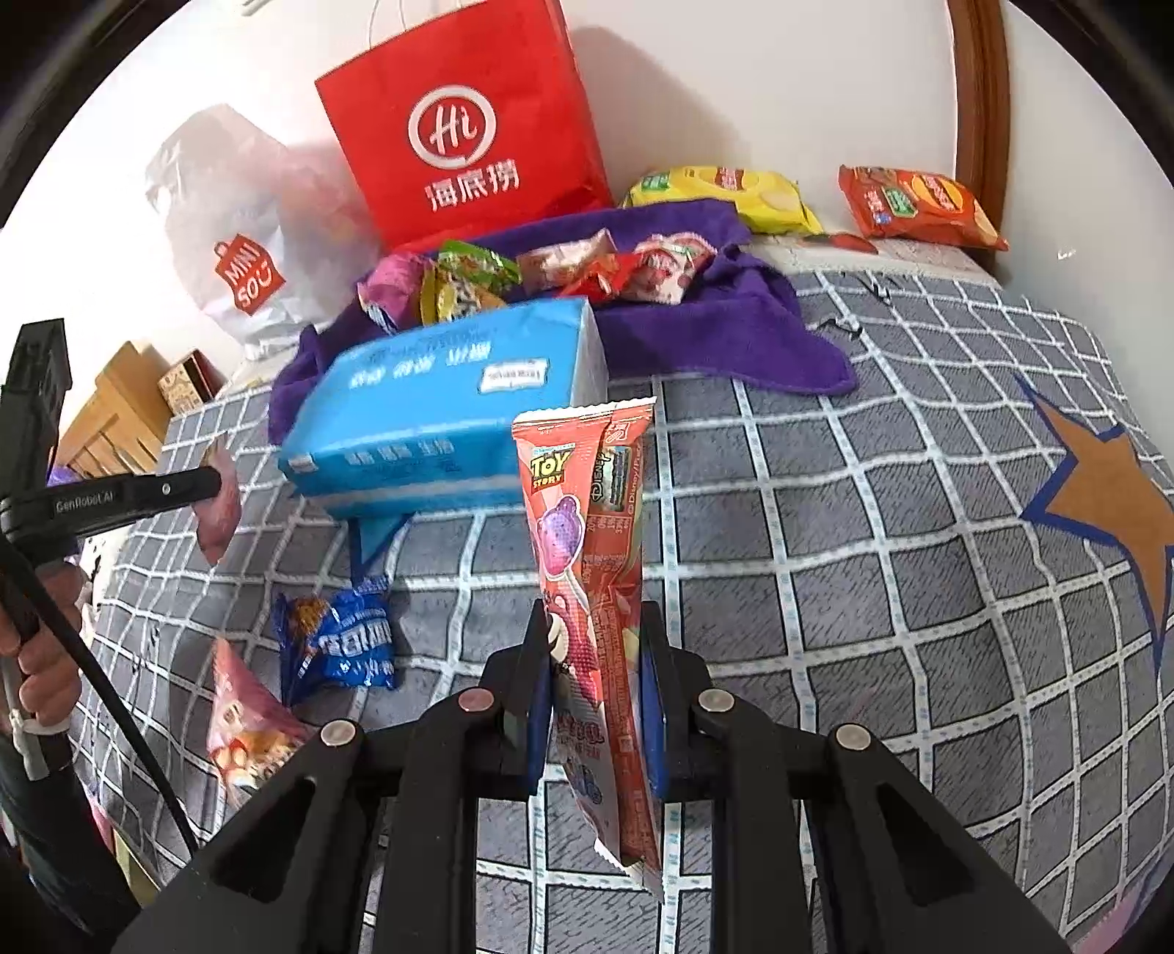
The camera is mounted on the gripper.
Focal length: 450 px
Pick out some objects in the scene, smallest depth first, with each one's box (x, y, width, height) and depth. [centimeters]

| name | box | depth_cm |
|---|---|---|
| orange snack bag | [513, 399, 149, 497] | 9.8 |
| blue snack packet | [271, 576, 124, 131] | 15.7 |
| blue box | [278, 298, 330, 222] | 16.7 |
| purple cloth | [269, 199, 587, 244] | 20.6 |
| yellow snack bag | [435, 267, 70, 55] | 24.4 |
| green candy packet | [437, 240, 84, 56] | 28.3 |
| yellow snack bag | [623, 166, 201, 68] | 32.7 |

